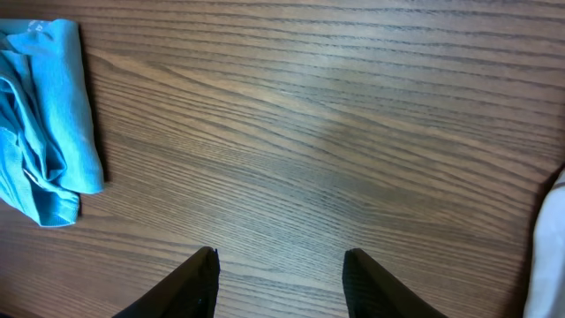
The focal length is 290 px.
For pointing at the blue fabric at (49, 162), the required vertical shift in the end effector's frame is down.
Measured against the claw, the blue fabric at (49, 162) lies left.
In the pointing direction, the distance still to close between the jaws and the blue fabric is 164 mm.
